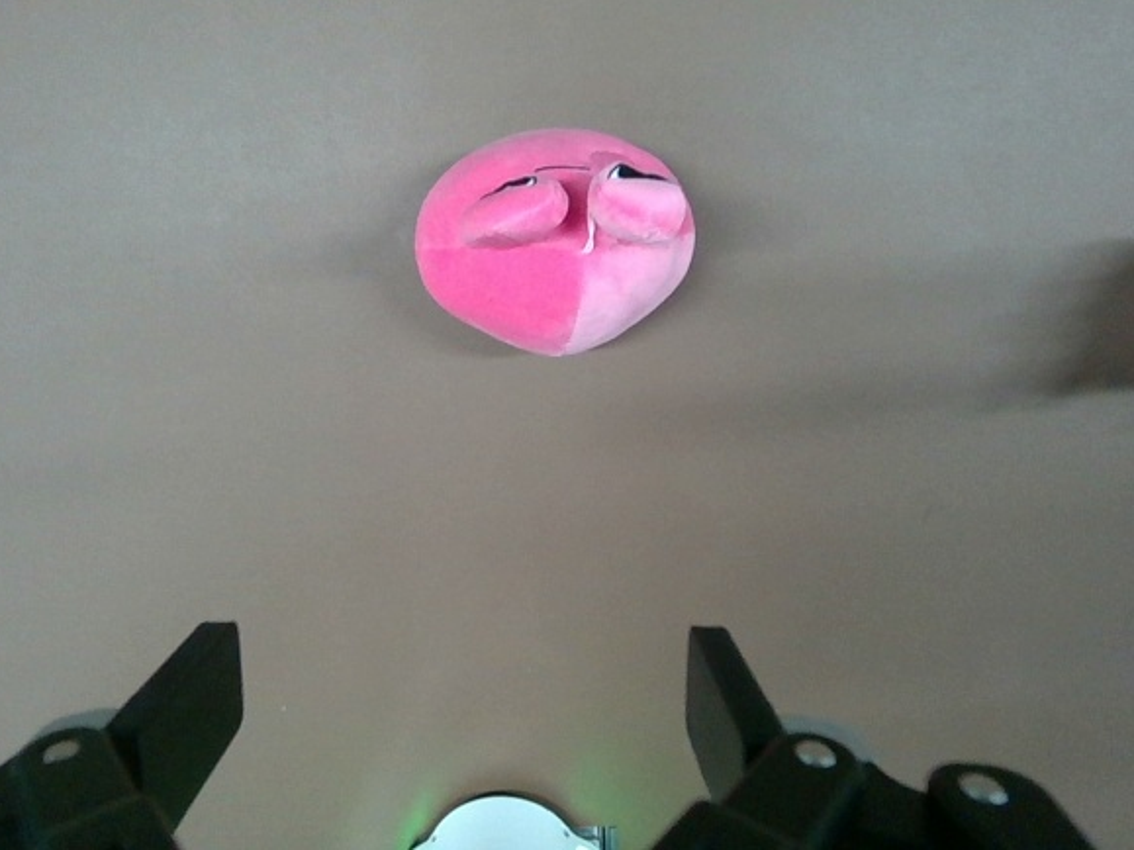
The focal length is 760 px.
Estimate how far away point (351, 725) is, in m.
0.698
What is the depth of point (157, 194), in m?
0.598
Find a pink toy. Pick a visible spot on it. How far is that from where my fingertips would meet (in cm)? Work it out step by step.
Where the fingertips would meet: at (465, 675), depth ≈ 16.4 cm
Pink toy: at (557, 232), depth ≈ 45.3 cm
Ahead = object depth - fingertip depth = 45.3 - 16.4 = 28.9 cm
Right of the fingertips ≈ 3.6 cm
Down from the fingertips ≈ -15.5 cm
Straight-line distance = sqrt(ahead^2 + right^2 + down^2) = sqrt(28.9^2 + 3.6^2 + (-15.5)^2) = 33.0 cm
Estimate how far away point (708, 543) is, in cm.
64.7
